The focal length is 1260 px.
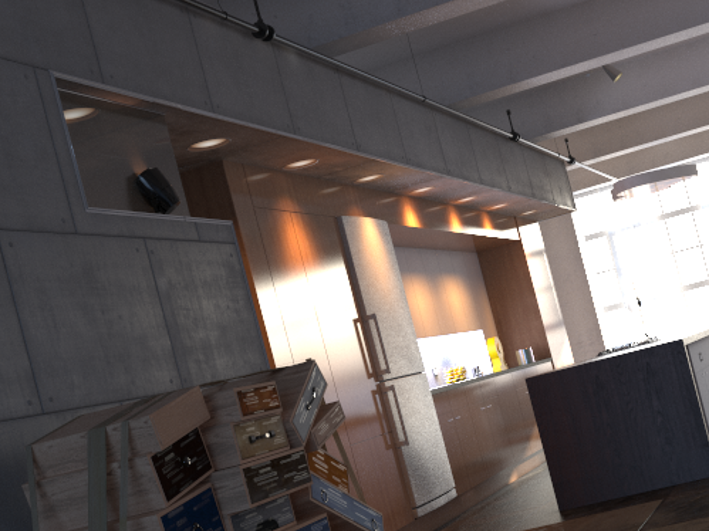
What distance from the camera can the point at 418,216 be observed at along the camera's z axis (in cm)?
1110

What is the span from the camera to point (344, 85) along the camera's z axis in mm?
8752

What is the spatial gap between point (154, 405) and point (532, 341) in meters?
10.4

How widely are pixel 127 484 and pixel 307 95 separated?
446cm

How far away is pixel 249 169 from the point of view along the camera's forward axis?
8.18 m

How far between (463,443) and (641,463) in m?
2.41

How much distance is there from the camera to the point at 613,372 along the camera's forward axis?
27.8 ft

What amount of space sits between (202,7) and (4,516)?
3.22 metres

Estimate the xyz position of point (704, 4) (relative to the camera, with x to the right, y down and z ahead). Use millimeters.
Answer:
(2939, -2214, 10523)

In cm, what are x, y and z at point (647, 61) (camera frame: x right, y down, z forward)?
(317, -223, 1358)

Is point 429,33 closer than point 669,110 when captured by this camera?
Yes

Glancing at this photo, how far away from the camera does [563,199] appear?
14.7 metres

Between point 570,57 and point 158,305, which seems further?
point 570,57

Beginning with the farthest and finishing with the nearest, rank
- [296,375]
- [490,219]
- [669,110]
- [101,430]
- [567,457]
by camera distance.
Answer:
[669,110], [490,219], [567,457], [296,375], [101,430]

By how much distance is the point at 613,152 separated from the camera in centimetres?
1658

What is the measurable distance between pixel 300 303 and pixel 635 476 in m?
2.56

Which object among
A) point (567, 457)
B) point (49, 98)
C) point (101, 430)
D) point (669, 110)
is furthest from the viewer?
point (669, 110)

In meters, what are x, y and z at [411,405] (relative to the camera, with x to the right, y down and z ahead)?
(0.42, 1.05, 9.46)

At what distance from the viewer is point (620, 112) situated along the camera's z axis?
45.1 feet

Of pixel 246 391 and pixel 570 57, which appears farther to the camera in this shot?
pixel 570 57

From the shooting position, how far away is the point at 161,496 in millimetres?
4043

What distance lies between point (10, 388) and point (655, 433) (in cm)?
497

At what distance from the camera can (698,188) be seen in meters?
21.6
